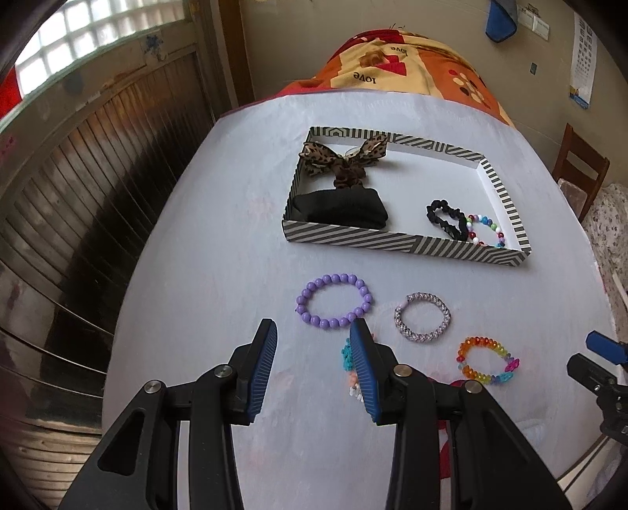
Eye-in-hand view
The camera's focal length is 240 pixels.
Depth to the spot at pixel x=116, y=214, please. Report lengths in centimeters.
31.5 cm
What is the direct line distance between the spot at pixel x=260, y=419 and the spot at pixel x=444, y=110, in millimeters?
602 mm
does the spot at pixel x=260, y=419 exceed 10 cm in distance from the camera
yes
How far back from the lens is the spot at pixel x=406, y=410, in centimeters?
5.7 cm
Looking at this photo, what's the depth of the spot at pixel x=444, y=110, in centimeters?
38.3 cm
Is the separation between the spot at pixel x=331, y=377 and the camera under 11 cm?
no
